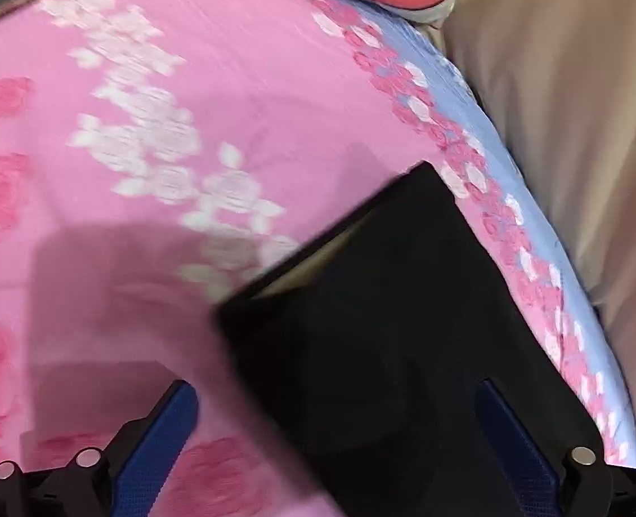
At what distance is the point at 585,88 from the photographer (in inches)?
10.97

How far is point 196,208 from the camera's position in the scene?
5.45 inches

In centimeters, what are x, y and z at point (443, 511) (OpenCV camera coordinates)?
(6.0, 12.2, 12.8)

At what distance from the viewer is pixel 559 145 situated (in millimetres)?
343

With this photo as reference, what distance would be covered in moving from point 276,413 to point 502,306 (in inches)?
6.00

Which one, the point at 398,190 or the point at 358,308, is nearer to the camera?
the point at 358,308

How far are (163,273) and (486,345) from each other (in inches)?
6.69

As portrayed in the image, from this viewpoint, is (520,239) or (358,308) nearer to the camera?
(358,308)

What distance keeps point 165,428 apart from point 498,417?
97mm

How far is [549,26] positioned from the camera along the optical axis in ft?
0.899

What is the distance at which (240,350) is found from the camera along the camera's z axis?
0.122 meters

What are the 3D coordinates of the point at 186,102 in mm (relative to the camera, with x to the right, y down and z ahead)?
(-67, -80, 156)

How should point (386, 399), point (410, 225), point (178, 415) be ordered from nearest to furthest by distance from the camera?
1. point (178, 415)
2. point (386, 399)
3. point (410, 225)

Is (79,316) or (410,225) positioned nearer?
(79,316)

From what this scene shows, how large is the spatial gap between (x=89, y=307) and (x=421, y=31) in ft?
1.742

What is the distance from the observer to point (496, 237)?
29.2 cm

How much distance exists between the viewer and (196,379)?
0.112m

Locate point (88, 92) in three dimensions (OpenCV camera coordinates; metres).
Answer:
(-0.110, -0.082, 0.126)

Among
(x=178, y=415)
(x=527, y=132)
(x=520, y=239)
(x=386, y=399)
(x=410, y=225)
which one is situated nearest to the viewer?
(x=178, y=415)

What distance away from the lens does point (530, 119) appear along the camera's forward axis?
1.184 ft

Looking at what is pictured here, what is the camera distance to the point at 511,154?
0.417 metres

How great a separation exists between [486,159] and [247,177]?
1.014ft

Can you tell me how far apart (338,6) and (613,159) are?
368 millimetres
